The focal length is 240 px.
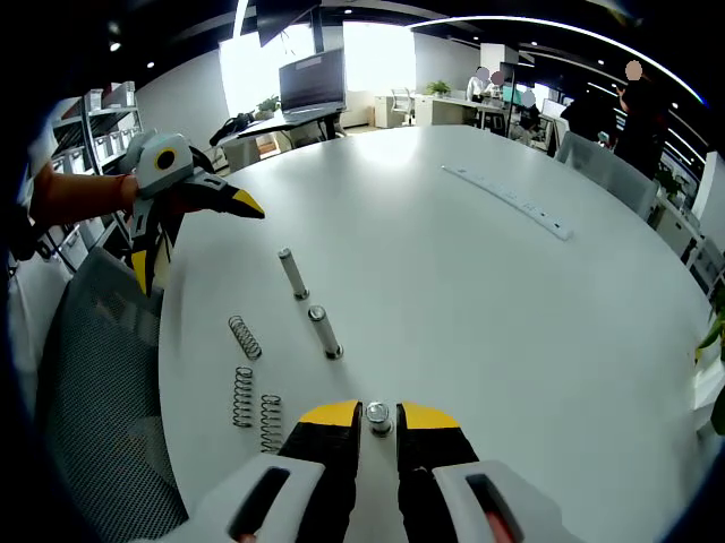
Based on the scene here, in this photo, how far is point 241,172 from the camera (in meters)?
0.570

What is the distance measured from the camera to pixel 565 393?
15.0 cm

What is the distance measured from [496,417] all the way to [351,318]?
0.508 ft

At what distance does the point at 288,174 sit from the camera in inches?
19.23

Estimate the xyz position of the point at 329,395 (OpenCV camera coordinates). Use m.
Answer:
(-0.036, 0.085, 0.174)

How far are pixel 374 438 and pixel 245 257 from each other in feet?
0.897

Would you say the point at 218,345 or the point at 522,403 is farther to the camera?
the point at 218,345

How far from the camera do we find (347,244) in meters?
0.294

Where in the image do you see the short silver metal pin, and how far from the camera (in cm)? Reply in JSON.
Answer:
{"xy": [378, 413], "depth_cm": 10.9}

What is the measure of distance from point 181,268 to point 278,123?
594 millimetres

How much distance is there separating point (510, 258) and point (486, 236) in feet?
0.154

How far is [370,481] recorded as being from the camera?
0.128 metres

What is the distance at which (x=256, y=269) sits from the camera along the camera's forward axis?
275 mm

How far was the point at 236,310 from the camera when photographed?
233 millimetres

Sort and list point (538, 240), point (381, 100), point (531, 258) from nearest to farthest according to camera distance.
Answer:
point (531, 258) → point (538, 240) → point (381, 100)

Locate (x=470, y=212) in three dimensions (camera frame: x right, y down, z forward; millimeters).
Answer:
(149, -117, 336)

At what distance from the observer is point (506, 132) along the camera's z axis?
2.919 metres

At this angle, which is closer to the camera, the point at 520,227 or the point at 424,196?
the point at 520,227
